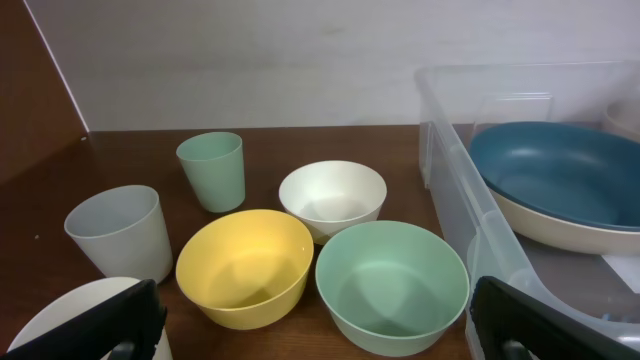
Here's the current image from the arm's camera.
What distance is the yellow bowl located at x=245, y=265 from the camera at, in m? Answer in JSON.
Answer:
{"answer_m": 0.31}
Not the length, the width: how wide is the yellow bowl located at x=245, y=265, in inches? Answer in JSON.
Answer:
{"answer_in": 4}
